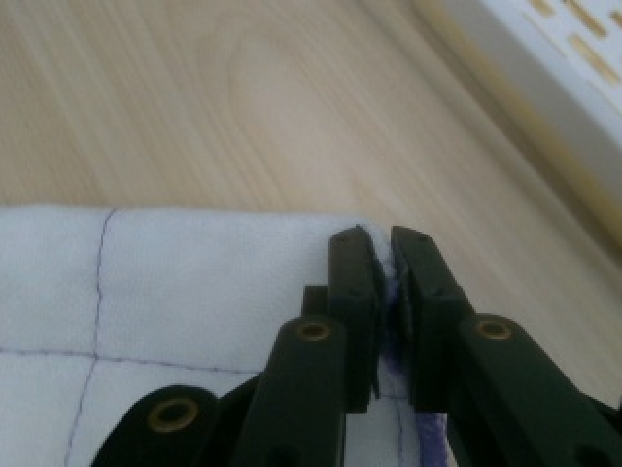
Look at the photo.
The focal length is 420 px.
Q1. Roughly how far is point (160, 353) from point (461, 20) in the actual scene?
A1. 132 mm

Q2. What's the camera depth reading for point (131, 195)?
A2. 138 mm

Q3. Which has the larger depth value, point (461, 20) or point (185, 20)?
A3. point (185, 20)

